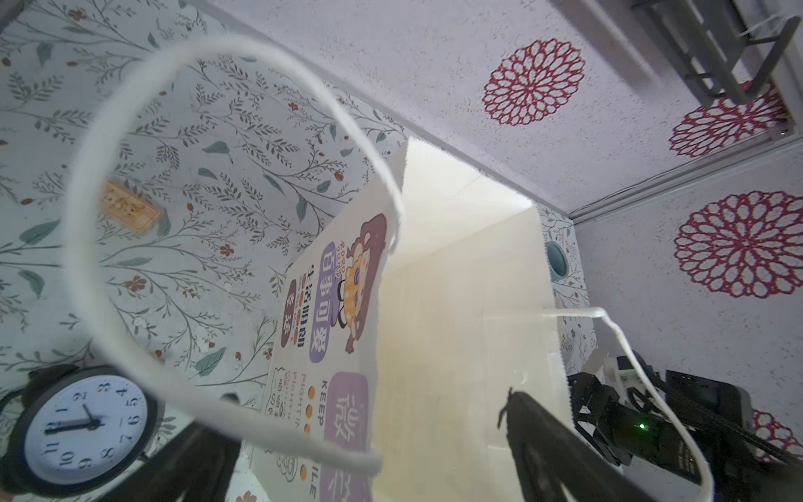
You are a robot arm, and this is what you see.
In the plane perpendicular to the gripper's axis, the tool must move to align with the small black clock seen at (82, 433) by 23.5 cm to the left and 13.8 cm down.
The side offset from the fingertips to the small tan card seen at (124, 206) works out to 26.2 cm to the left.
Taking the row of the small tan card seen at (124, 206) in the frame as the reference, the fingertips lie below it.
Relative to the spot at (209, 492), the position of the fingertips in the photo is higher.
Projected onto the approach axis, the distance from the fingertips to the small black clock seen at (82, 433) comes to 8.0 cm.
